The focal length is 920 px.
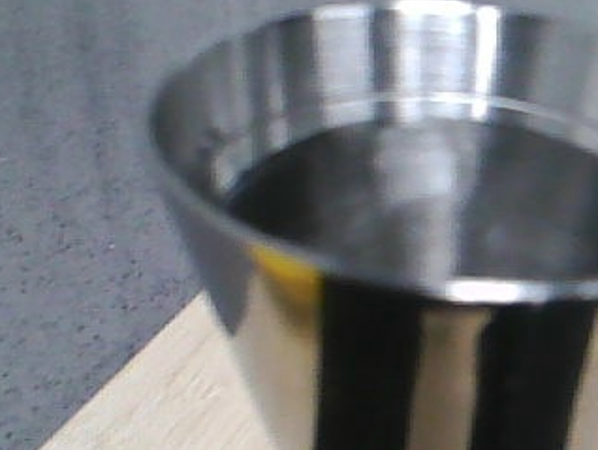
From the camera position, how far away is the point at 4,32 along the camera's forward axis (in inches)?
24.35

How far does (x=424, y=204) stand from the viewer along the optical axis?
105 millimetres

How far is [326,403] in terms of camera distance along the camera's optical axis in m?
0.065

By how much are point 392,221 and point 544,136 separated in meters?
0.020

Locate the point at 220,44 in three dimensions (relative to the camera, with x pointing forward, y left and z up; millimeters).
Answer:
(92, 7, 17)

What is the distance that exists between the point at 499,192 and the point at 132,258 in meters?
0.309

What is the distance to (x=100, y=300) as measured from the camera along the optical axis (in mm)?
375

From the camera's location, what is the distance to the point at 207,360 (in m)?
0.316

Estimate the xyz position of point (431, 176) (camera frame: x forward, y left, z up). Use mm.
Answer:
(106, -15, 6)

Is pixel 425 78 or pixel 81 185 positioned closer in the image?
pixel 425 78

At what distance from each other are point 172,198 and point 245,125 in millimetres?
29

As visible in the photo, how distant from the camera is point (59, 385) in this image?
1.092 feet

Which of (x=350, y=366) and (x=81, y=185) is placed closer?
(x=350, y=366)

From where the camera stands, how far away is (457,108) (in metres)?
0.106

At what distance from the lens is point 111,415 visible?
0.294m

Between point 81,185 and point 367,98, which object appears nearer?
point 367,98

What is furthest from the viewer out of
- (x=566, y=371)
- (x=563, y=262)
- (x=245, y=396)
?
(x=245, y=396)

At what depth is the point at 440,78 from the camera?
105 mm

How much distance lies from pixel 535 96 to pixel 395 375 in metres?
0.054

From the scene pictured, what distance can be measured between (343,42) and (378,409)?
0.166 ft

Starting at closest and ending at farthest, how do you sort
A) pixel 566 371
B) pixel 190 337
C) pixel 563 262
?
pixel 566 371 < pixel 563 262 < pixel 190 337

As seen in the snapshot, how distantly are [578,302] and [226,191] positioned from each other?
1.86 inches

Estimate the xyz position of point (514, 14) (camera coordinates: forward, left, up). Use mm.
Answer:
(102, -24, 23)
